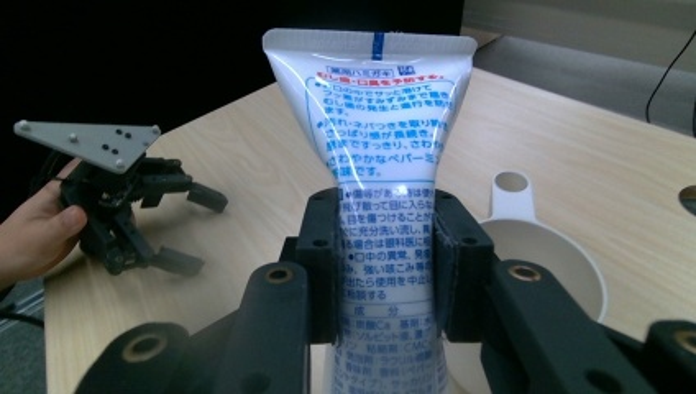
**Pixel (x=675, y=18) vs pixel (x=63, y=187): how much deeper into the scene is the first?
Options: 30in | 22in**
30in

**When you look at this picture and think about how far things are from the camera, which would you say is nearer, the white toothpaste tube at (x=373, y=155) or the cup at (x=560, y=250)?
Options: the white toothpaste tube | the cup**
the white toothpaste tube

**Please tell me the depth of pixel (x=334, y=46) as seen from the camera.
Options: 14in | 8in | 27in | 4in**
4in

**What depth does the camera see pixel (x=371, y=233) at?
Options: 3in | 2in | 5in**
3in

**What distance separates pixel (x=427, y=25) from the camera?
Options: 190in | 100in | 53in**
53in

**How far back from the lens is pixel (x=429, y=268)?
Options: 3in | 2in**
3in

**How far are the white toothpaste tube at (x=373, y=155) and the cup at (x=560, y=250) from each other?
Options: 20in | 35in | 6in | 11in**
6in

